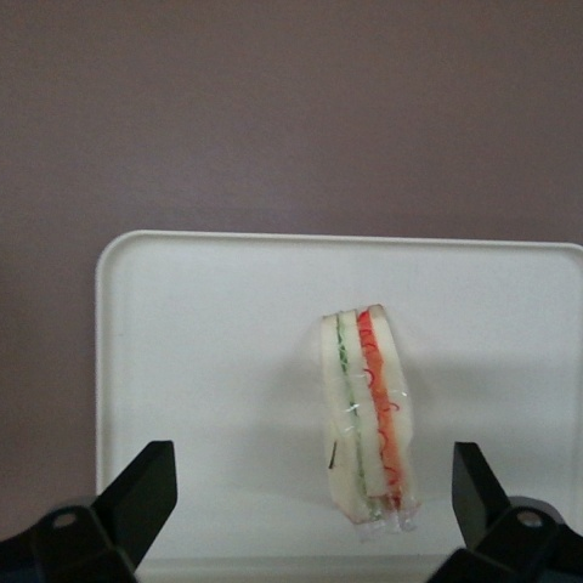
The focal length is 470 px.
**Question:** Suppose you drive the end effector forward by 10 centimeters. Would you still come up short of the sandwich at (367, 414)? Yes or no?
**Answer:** yes

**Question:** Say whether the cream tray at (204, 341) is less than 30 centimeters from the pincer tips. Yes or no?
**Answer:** yes

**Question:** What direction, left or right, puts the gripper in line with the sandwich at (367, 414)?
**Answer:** right

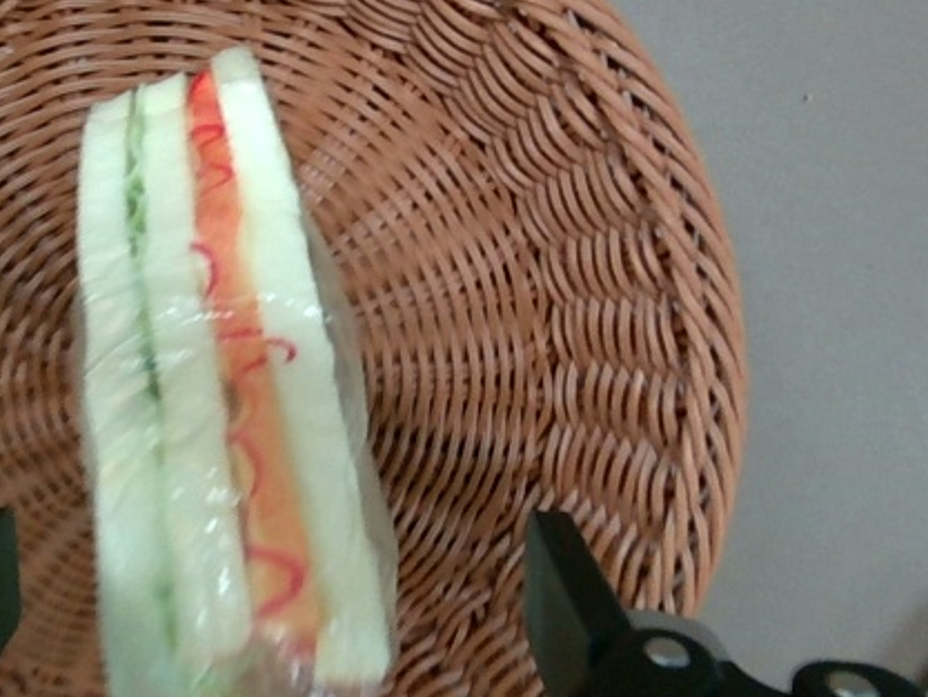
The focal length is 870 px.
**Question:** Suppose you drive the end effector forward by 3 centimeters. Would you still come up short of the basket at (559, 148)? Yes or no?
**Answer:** yes

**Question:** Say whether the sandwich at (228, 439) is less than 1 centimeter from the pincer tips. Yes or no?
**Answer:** no

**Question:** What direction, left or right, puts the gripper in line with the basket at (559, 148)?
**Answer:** right

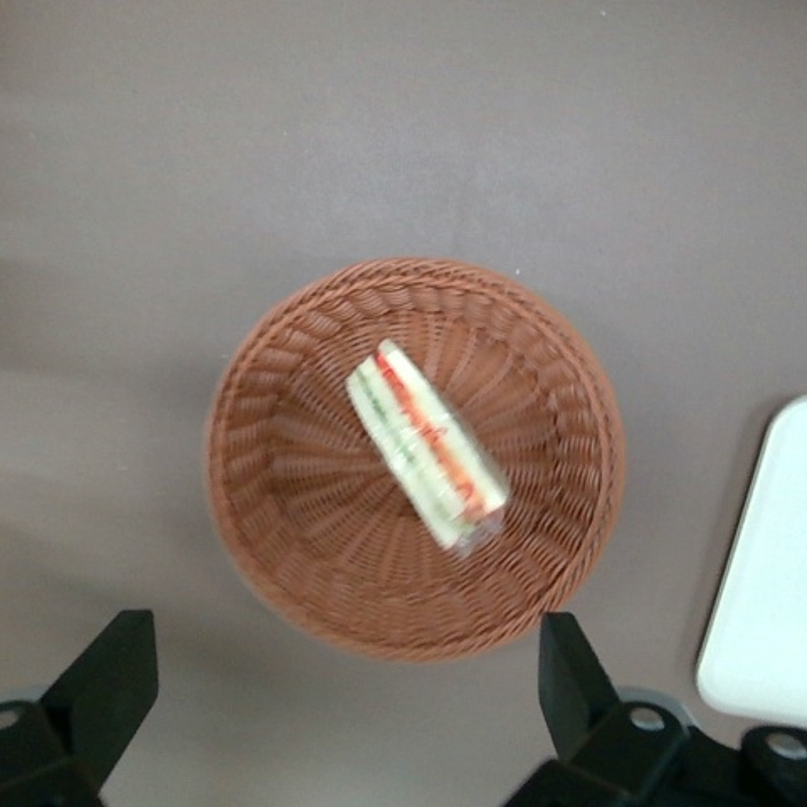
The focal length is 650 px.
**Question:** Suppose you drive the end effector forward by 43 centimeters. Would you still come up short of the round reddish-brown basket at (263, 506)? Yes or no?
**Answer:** no

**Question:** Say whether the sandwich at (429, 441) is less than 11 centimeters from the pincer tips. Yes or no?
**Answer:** no

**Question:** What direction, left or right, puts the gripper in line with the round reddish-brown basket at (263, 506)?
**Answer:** left

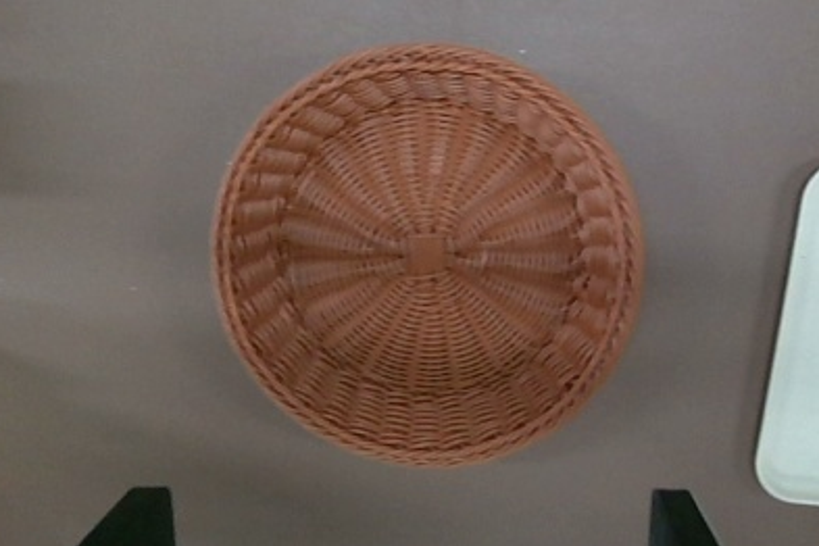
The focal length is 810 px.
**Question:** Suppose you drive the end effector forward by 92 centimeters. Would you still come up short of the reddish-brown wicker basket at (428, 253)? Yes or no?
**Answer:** no

